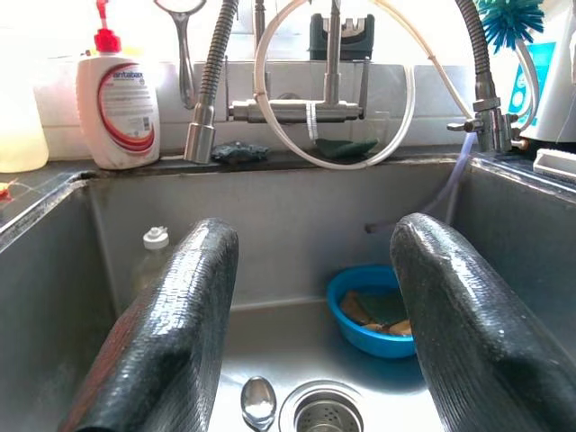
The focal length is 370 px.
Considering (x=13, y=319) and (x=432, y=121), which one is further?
(x=432, y=121)

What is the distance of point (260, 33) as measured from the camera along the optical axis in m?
0.44

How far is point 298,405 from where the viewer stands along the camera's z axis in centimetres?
40.2

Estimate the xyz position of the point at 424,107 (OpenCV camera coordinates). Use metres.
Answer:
(0.204, -0.164, 0.548)

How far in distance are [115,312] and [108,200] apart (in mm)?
161

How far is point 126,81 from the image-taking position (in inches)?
16.49

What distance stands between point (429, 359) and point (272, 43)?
496 mm

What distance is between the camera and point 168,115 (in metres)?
0.49

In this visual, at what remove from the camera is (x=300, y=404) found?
40.5 cm

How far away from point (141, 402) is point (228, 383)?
41.5 cm

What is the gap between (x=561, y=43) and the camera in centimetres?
43.0

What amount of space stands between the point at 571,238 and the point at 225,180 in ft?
1.30

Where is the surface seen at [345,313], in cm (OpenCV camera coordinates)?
(7.5, 13.9, 50.1)

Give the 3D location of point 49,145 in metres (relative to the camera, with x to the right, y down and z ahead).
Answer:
(-0.322, -0.092, 0.472)

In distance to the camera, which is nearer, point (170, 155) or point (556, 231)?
point (556, 231)

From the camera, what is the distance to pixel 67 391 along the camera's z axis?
0.34 metres

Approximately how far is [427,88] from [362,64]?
12.2 centimetres

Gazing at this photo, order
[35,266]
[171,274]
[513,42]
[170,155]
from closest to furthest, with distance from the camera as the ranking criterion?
[171,274]
[35,266]
[513,42]
[170,155]

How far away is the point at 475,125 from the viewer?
13.81 inches

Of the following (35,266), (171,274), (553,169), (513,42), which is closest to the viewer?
(171,274)

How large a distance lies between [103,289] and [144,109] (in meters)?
0.24

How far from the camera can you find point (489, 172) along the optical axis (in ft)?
1.57

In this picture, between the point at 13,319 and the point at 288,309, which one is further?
the point at 288,309
